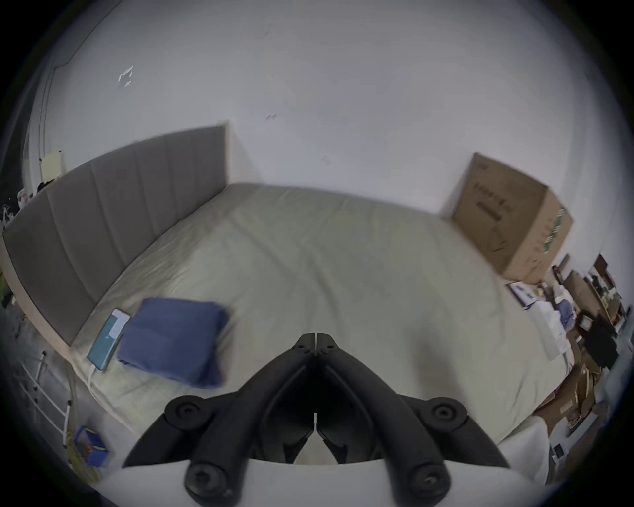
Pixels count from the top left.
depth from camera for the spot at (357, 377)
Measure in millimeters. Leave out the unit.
65
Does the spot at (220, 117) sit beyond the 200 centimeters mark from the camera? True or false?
False
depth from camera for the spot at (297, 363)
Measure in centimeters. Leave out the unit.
7.7
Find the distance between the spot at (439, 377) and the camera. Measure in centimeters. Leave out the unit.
28.4
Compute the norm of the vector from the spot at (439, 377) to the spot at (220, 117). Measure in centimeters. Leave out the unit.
144.9
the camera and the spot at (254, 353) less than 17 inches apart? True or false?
True
